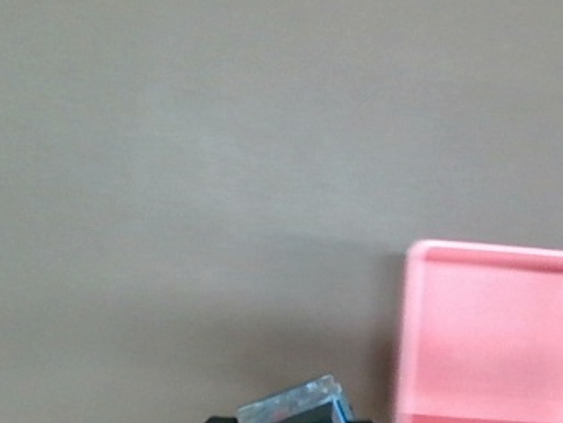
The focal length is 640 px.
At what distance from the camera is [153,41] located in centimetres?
38.2

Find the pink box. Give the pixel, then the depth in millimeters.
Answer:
(550,361), 358 millimeters

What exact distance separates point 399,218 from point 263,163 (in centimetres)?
8.6

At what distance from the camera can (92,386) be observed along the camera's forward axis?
37.0cm

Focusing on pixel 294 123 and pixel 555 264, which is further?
pixel 294 123

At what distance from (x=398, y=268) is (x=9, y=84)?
0.250 metres

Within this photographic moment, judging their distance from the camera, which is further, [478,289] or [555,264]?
[478,289]

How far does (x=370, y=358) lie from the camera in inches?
14.35

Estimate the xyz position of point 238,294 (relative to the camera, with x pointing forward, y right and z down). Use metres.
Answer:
(0.370, -0.024, 0.048)

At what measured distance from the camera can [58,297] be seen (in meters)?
0.375

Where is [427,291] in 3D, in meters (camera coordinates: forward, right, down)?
(0.362, 0.085, 0.046)

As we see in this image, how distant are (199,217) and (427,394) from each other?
16.7 centimetres

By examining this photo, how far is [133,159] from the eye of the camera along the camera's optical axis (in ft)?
1.239

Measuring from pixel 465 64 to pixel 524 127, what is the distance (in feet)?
0.168

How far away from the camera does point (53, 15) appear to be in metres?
0.385

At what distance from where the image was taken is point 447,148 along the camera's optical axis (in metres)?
0.370

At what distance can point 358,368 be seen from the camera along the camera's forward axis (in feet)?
1.195
